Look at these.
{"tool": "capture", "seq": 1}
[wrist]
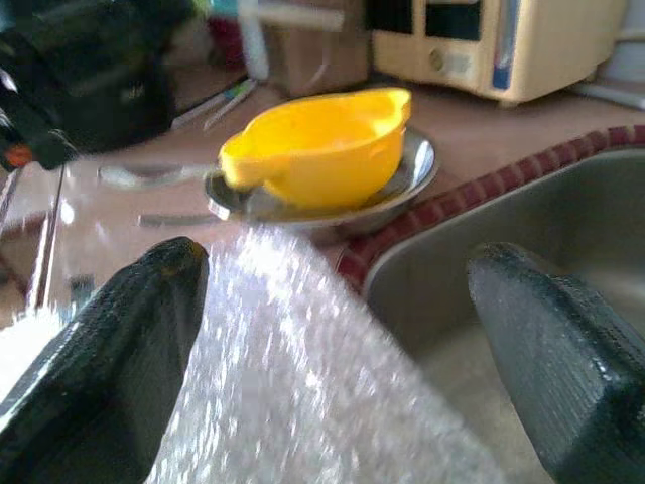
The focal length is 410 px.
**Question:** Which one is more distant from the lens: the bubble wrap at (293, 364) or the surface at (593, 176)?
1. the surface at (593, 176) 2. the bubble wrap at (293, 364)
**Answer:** 1.

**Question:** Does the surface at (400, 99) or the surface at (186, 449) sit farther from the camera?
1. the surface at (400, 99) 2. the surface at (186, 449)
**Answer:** 1.

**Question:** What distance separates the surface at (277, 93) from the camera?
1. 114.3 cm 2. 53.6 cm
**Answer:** 2.

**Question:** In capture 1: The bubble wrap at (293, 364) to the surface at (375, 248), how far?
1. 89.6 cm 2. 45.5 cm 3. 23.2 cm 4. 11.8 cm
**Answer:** 4.

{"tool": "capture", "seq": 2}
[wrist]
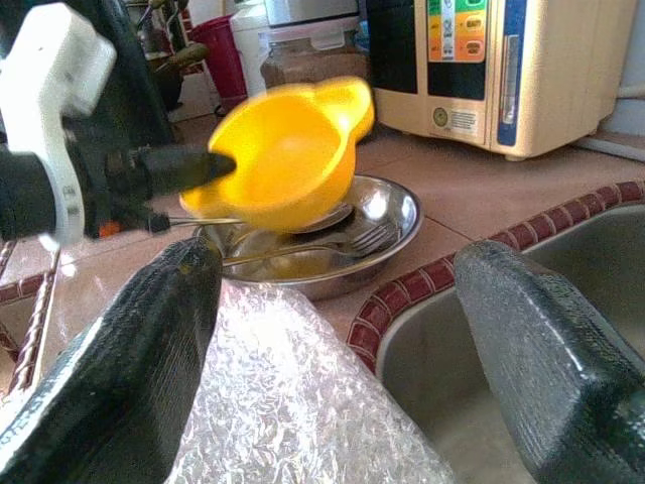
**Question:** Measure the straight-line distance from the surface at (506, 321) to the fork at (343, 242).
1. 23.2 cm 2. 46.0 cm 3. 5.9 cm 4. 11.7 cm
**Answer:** 1.

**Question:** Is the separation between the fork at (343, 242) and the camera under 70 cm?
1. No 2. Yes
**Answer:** 2.

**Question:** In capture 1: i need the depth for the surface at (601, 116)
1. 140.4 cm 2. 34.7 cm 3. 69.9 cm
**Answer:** 2.

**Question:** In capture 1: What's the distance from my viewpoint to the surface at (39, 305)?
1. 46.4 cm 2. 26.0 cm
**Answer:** 2.

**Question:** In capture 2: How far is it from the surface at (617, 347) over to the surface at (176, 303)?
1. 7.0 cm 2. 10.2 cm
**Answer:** 1.

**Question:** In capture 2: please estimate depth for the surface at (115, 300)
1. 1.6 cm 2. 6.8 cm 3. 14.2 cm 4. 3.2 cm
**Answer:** 2.

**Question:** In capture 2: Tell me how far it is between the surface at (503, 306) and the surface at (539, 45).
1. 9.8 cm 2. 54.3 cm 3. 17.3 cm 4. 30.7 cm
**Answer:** 4.

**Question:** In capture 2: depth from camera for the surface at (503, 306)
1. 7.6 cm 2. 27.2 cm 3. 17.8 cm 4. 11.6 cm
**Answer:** 1.

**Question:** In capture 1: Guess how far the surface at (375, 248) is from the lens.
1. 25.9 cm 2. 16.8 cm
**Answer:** 1.

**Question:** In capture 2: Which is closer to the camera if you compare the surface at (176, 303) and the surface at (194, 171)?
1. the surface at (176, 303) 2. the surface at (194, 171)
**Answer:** 1.

